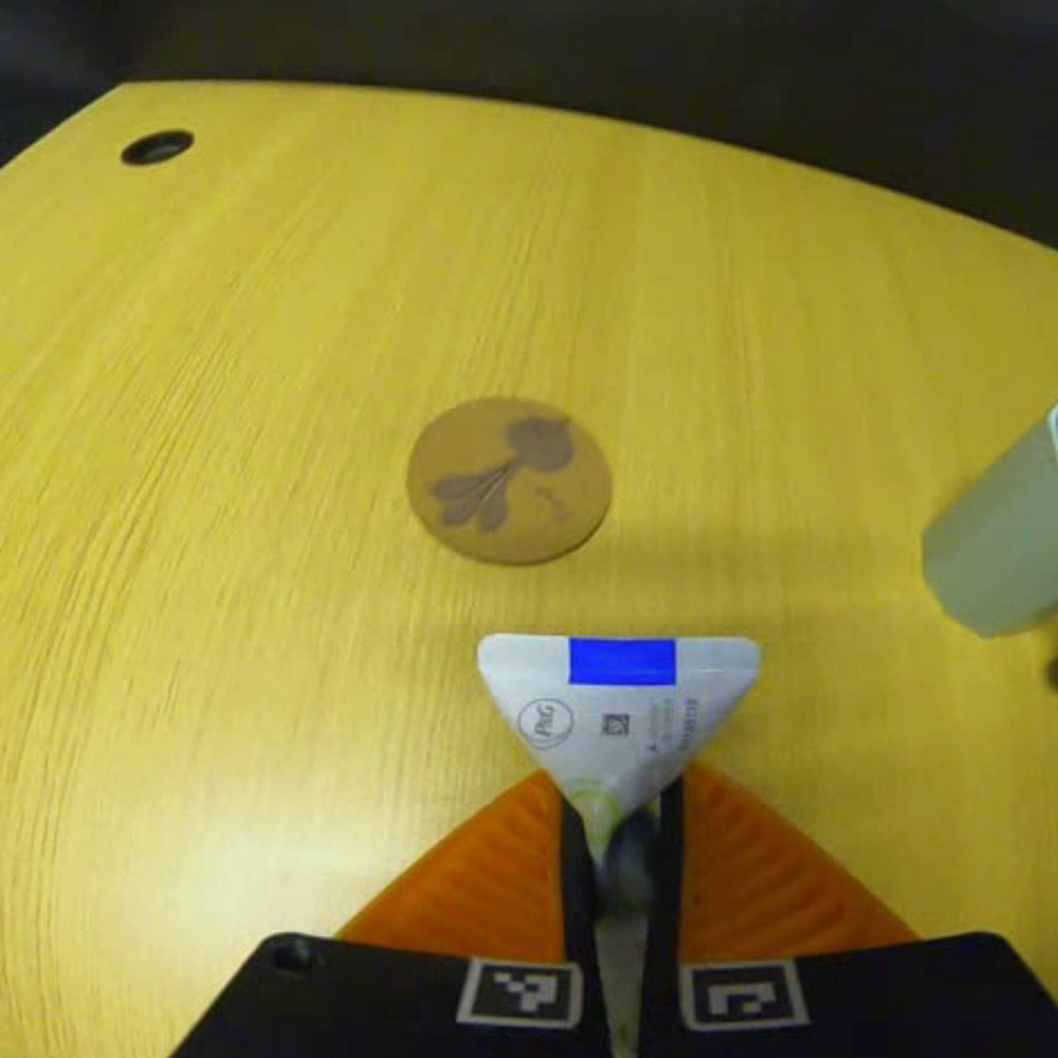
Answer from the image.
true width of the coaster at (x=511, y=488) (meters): 0.078
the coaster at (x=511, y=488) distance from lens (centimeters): 26.7
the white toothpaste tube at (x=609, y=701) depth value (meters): 0.124
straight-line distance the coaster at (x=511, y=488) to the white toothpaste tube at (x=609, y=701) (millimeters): 156
